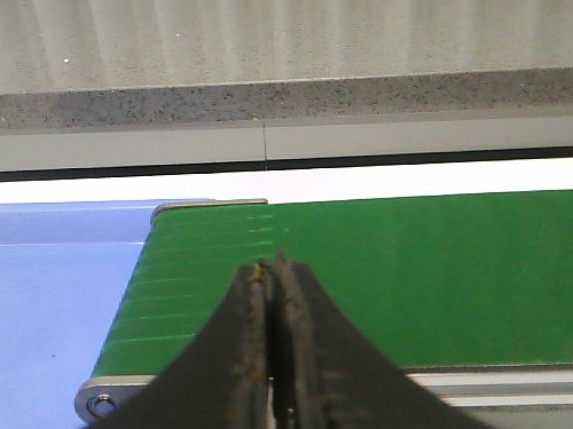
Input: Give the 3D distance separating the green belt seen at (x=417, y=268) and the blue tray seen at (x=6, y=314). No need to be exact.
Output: Roughly 0.28 m in a straight line.
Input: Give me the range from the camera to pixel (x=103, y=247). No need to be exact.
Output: It's about 0.46 m away.
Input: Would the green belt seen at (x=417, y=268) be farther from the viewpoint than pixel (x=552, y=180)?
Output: no
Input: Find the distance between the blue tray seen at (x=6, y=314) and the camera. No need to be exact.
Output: I'd say 0.39 m.
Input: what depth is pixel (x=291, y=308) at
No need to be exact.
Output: Its depth is about 0.10 m.
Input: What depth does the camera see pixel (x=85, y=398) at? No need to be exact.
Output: 0.25 m or so.
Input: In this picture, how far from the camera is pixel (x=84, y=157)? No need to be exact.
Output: The camera is 0.57 m from pixel (x=84, y=157).
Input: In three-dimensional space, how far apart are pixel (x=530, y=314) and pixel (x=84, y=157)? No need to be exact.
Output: approx 0.45 m
